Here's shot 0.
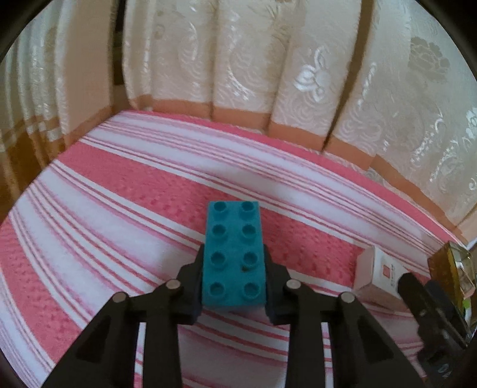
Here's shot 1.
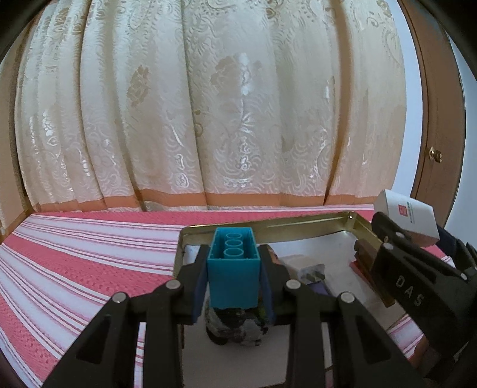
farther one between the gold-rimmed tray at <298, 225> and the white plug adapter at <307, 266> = The gold-rimmed tray.
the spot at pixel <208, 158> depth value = 34 centimeters.
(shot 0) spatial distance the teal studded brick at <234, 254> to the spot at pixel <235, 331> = 6 centimeters.
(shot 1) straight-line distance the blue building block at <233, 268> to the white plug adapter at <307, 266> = 11 centimeters.
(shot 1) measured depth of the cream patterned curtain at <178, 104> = 27 centimeters.
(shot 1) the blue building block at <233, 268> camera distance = 10 centimeters.
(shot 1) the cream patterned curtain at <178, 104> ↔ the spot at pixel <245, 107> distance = 12 centimeters.
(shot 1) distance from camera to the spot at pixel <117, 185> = 33 centimeters.
